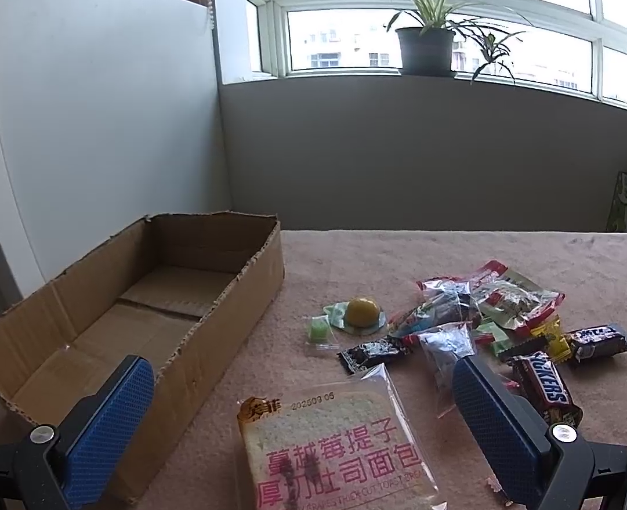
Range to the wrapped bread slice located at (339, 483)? 13.5 cm.
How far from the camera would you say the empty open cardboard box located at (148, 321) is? 29.3 cm.
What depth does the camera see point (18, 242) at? 25.3 cm.
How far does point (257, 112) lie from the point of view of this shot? 79.4 cm.
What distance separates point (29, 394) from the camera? 20.1 cm.
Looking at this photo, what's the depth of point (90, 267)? 29.1 cm.
